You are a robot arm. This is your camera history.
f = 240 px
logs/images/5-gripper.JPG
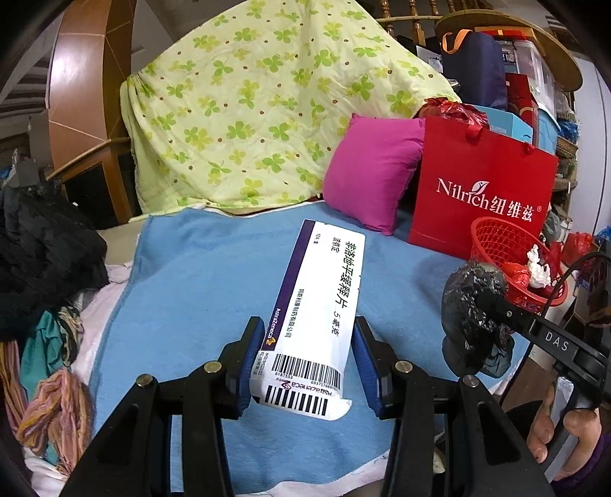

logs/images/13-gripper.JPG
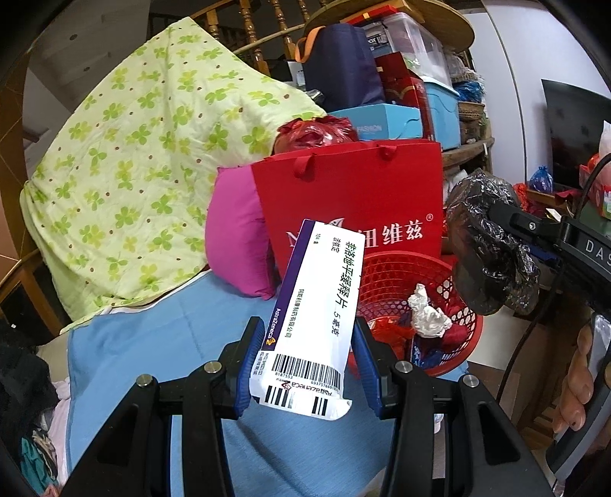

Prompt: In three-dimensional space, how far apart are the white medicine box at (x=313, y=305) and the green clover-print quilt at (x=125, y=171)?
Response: 1152 millimeters

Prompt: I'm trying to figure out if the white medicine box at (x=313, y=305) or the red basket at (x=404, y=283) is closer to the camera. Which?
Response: the white medicine box

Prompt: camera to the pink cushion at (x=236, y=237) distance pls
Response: 578 millimeters

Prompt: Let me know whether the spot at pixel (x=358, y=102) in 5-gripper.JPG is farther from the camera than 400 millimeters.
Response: yes

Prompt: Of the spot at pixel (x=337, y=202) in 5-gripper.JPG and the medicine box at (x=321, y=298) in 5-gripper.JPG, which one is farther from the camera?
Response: the spot at pixel (x=337, y=202) in 5-gripper.JPG

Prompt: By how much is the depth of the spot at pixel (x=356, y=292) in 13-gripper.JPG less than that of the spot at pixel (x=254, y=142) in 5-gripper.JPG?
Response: 842 millimeters

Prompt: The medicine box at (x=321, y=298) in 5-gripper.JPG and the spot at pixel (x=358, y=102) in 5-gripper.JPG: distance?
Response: 907 millimeters

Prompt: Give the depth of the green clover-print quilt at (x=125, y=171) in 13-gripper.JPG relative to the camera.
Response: 785 millimeters

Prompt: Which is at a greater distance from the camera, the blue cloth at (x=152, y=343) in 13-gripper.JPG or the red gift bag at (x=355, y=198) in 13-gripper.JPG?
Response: the blue cloth

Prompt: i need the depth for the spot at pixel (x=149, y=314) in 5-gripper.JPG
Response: 420 millimeters

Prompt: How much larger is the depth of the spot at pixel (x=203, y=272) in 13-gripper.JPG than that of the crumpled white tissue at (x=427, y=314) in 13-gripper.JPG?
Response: 627 millimeters

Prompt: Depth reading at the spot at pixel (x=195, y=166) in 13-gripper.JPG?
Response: 798 millimeters

